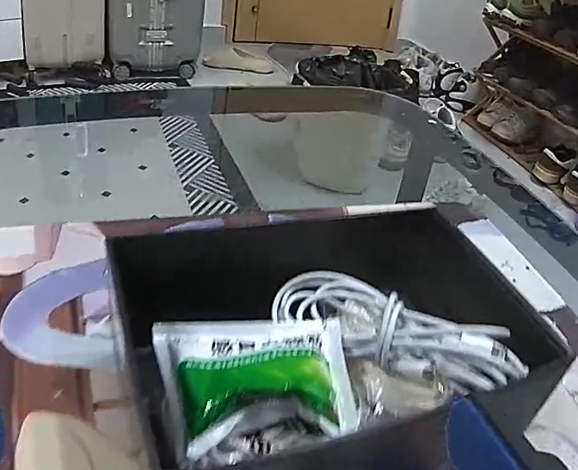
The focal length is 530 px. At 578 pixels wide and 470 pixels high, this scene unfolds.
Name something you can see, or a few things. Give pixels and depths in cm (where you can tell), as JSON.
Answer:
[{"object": "shoe rack", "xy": [575, 15], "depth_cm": 144.1}, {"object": "green-and-white packet", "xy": [257, 381], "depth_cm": 19.8}, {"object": "coiled white cable", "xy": [395, 334]}, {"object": "black open box", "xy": [231, 274], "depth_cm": 24.9}, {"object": "glass table", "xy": [25, 170]}]

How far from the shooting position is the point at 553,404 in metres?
0.272

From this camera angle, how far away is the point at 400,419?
0.161 m

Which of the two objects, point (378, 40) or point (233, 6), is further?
point (378, 40)

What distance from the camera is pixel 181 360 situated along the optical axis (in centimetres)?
21.1

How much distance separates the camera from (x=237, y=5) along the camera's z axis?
2281 millimetres

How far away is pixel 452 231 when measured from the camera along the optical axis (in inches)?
10.56

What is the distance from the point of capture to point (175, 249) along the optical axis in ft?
0.756

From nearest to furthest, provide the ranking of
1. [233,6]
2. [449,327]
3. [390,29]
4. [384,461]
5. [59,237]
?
1. [384,461]
2. [449,327]
3. [59,237]
4. [233,6]
5. [390,29]

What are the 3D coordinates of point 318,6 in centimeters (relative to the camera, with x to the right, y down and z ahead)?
(16.5, -111.2, 241.5)

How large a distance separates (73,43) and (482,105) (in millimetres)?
1546

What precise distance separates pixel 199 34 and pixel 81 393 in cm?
178.9

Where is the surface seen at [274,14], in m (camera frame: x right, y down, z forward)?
(-0.049, -1.050, 2.370)

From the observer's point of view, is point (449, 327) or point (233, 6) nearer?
point (449, 327)

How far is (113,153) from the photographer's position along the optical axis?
53.1 centimetres

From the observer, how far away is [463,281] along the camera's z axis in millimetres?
259

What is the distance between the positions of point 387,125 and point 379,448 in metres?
0.571

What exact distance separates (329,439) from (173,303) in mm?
118
